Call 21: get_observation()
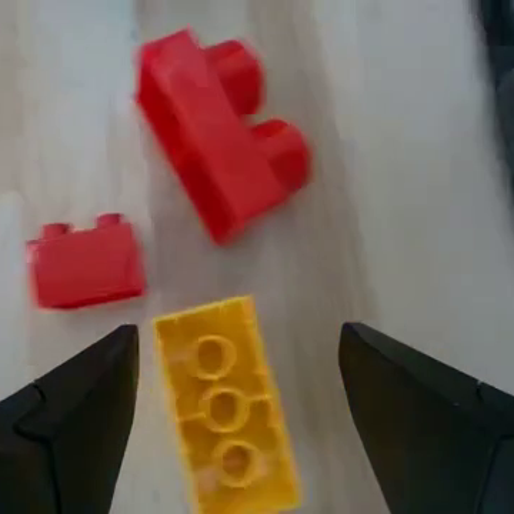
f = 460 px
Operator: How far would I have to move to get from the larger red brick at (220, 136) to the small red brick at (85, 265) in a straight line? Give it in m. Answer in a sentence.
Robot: The distance from the larger red brick at (220, 136) to the small red brick at (85, 265) is 0.056 metres.
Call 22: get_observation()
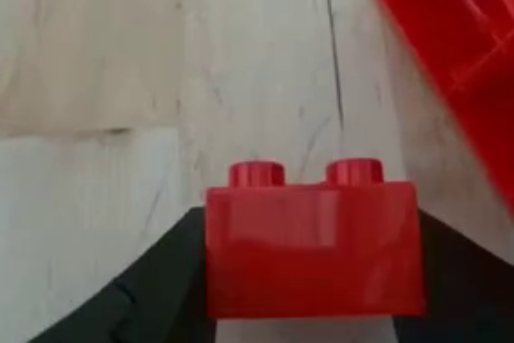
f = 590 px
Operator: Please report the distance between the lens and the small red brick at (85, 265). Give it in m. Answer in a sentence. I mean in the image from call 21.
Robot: The estimated depth of the small red brick at (85, 265) from the camera is 0.131 metres.
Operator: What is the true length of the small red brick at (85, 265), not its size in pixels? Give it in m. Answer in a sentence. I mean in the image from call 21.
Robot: The span of the small red brick at (85, 265) along its longest direction is 0.032 metres.
